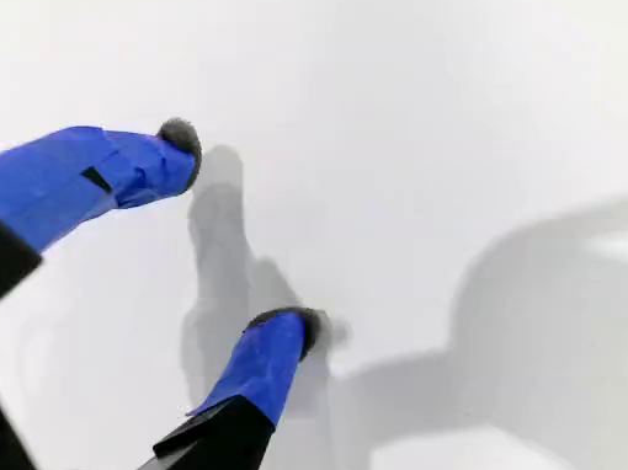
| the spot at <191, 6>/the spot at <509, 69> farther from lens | spot at <191, 6> |
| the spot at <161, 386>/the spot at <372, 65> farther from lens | spot at <161, 386> |
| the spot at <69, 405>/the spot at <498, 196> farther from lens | spot at <69, 405> |
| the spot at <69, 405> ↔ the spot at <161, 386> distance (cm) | 5 |
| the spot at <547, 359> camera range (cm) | 12 |
